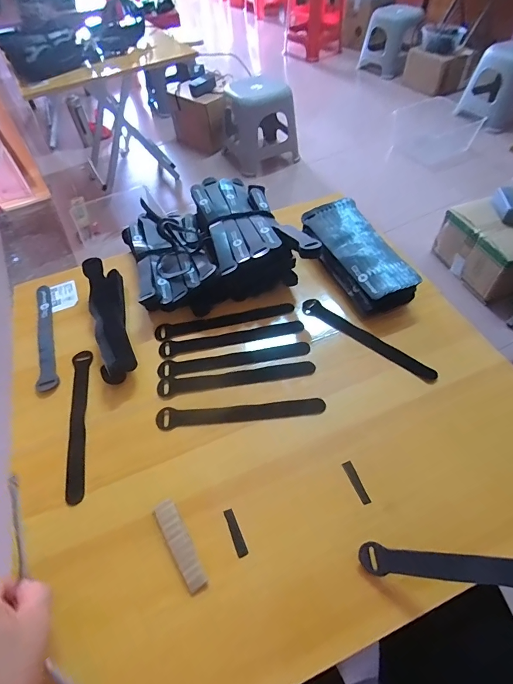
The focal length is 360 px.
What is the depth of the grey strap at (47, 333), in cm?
51.1
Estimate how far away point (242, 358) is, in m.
0.472
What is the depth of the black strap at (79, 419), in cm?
43.6
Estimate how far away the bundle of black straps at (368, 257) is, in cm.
54.9
